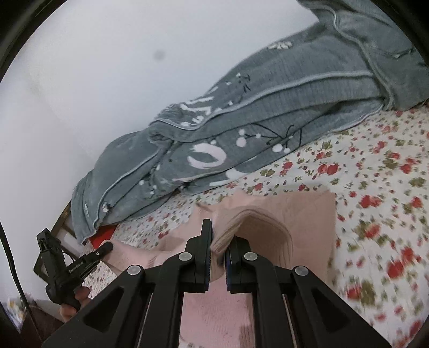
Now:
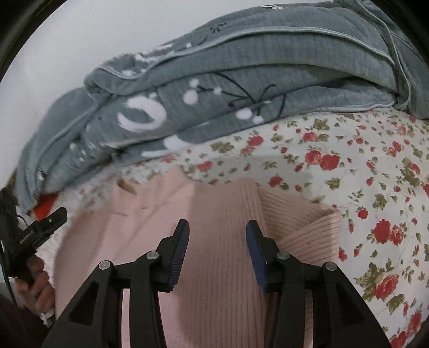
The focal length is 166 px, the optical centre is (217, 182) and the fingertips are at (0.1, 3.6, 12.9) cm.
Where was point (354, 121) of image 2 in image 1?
[348, 136]
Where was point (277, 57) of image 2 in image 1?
[290, 107]
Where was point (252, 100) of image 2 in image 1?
[281, 138]
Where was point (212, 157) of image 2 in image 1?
[262, 180]
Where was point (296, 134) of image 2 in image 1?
[312, 155]
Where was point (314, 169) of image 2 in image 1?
[323, 176]
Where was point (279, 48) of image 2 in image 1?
[290, 100]
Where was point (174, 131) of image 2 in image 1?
[232, 166]
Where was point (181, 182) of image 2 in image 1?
[246, 197]
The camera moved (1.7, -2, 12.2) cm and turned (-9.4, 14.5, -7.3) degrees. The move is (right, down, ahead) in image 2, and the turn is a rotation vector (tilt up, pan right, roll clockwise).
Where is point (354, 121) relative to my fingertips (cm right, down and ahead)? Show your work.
In image 1: (348, 136)
Lens distortion: too large to triangulate
Depth by eye ≈ 15.5 cm
Right of the camera ≈ 18.4 cm
Down from the camera ≈ -8.2 cm
From the fingertips = (right, down, depth) - fingertips = (18.4, -8.2, 15.5) - (0.1, 3.6, 12.9) = (18.3, -11.8, 2.6) cm
Would closing now pinch that exact spot? no
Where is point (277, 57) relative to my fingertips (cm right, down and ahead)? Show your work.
In image 1: (290, 107)
Lens distortion: too large to triangulate
Depth by eye ≈ 15.1 cm
Right of the camera ≈ 7.3 cm
Down from the camera ≈ -15.3 cm
From the fingertips = (right, down, depth) - fingertips = (7.3, -15.3, 15.1) - (0.1, 3.6, 12.9) = (7.2, -18.9, 2.2) cm
Would closing now pinch that exact spot? no
